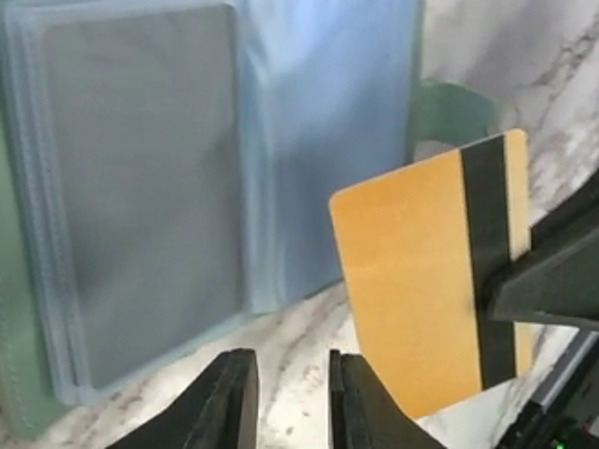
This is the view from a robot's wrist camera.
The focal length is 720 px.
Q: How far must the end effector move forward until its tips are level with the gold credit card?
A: roughly 1.9 inches
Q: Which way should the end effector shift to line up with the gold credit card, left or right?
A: right
